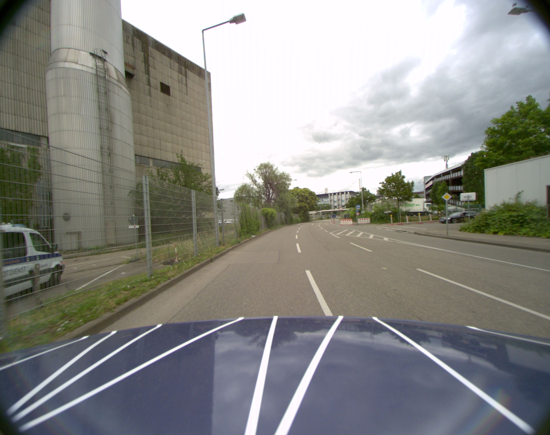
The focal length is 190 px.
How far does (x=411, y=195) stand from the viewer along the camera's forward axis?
112 feet

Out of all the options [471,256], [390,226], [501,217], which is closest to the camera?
[471,256]

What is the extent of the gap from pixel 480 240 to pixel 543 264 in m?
5.51

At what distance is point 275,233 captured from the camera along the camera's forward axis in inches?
826

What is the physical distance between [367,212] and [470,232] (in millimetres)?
25874

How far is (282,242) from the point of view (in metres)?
12.6

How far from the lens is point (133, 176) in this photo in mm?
20264

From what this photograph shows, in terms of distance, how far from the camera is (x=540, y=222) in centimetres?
1091

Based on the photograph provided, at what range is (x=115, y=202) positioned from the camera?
59.4 ft

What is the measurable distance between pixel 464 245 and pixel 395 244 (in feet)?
10.5

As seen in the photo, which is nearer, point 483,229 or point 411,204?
point 483,229

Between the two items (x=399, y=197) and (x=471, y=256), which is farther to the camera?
(x=399, y=197)

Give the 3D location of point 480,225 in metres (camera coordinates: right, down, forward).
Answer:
(13.99, 0.40, 13.23)

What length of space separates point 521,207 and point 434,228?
8.28 m

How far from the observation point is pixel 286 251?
9.29 metres

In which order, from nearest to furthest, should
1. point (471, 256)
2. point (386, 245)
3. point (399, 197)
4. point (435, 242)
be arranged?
point (471, 256) < point (386, 245) < point (435, 242) < point (399, 197)

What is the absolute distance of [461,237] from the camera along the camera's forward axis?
12.2 m

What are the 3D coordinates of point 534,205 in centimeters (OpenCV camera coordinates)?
(1604, -88, 1198)

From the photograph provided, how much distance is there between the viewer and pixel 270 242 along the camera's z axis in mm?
13330

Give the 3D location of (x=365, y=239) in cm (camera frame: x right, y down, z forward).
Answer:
(602, 136, 1300)

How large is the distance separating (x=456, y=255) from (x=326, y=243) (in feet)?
18.6

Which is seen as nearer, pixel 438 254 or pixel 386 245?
pixel 438 254

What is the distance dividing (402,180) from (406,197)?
3.55 metres
